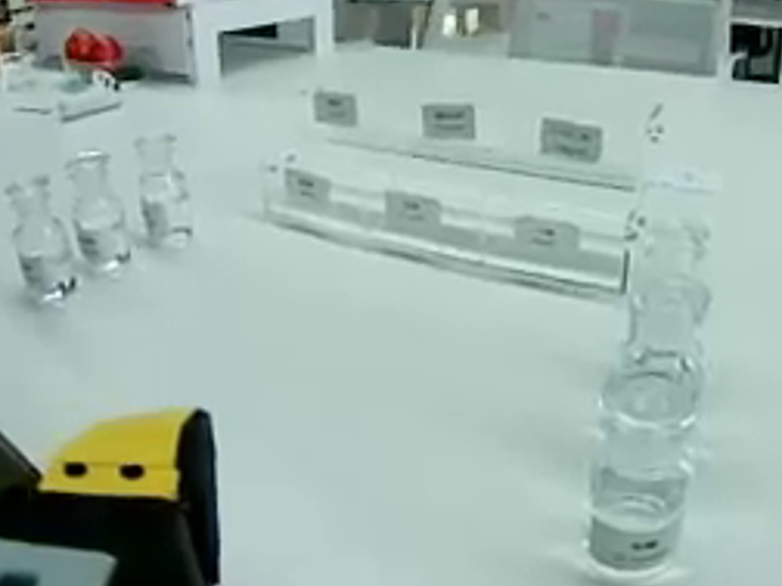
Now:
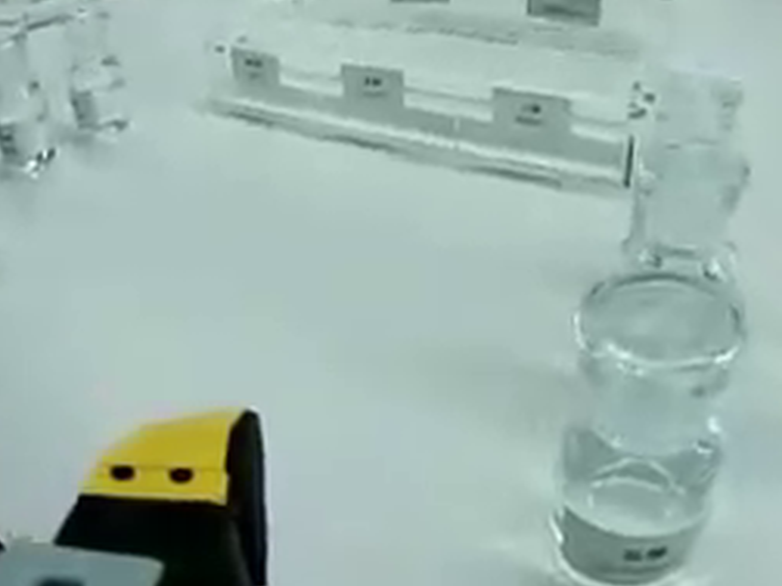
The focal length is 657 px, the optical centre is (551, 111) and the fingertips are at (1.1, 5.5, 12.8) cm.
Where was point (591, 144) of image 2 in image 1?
[594, 256]
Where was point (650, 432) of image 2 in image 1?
[644, 466]
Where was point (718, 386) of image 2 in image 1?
[683, 438]
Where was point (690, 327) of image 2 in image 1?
[667, 402]
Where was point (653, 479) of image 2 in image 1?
[647, 494]
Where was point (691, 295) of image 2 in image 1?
[667, 385]
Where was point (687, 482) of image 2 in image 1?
[666, 499]
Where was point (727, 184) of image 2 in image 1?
[696, 307]
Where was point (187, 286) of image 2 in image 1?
[278, 375]
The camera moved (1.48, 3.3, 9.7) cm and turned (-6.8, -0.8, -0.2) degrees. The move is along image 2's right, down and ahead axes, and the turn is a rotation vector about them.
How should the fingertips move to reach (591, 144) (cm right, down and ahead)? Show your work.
Same point in image 1: (594, 256)
Lens distortion: too large to triangulate
Depth ≈ 38.8 cm
Right of the camera = (x - centre x) * depth / focal length = (591 - 551) * 38.8 / 657 = 2.4 cm
Down from the camera = (y - centre y) * depth / focal length = (144 - 111) * 38.8 / 657 = 1.9 cm
Offset = (right, down, depth) - fingertips = (2.4, 1.9, 38.8) - (1.1, 5.5, 12.8) = (1.3, -3.6, 26.0) cm
Would closing now pinch that exact spot? no
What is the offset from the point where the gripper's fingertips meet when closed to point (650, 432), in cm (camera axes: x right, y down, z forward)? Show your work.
Same point in image 1: (644, 466)
Lens distortion: too large to triangulate
Depth ≈ 13.5 cm
Right of the camera ≈ 2.2 cm
Down from the camera ≈ 7.3 cm
Offset = (right, down, depth) - fingertips = (2.2, 7.3, 13.5) - (1.1, 5.5, 12.8) = (1.1, 1.8, 0.7) cm
Would closing now pinch that exact spot? maybe
